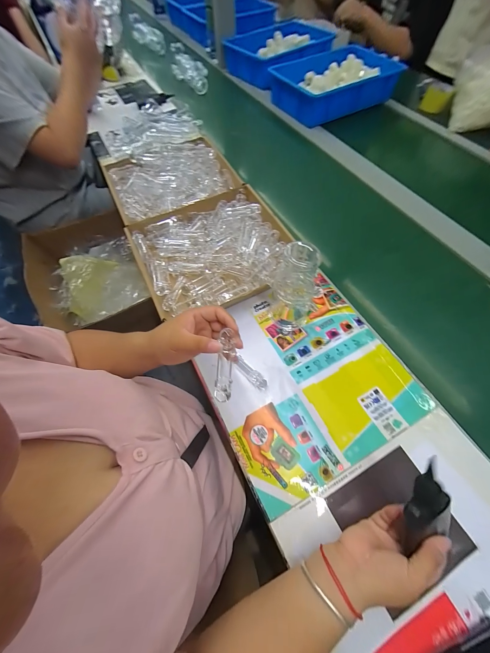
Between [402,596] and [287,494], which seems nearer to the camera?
[402,596]

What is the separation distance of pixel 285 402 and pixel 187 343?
0.216 m

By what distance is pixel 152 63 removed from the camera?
1.155 m

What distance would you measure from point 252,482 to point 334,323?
313 millimetres

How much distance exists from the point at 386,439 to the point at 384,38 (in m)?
1.814

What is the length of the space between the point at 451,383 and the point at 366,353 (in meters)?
0.359

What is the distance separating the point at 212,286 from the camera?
0.507 meters

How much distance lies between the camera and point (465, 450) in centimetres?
36.6

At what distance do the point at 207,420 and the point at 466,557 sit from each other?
1.427 feet

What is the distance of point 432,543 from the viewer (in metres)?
0.262

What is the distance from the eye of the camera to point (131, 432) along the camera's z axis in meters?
0.268

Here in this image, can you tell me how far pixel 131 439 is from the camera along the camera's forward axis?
262mm

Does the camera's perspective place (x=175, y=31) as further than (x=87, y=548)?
Yes

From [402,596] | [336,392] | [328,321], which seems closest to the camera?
[402,596]

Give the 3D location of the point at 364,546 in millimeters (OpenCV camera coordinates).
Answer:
(139, 257, 279)

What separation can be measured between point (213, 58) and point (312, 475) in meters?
1.683

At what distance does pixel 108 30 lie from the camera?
654 mm

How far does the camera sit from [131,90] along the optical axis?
95.1cm

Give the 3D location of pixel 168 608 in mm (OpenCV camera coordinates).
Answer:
(-64, 237, 200)

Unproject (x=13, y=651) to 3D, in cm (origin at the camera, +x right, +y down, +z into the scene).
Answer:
(-12.6, 17.7, 13.0)

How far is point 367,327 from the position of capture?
1.542 feet

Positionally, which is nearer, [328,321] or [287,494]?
[287,494]

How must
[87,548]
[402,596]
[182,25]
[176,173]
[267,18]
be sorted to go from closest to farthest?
[87,548], [402,596], [176,173], [267,18], [182,25]
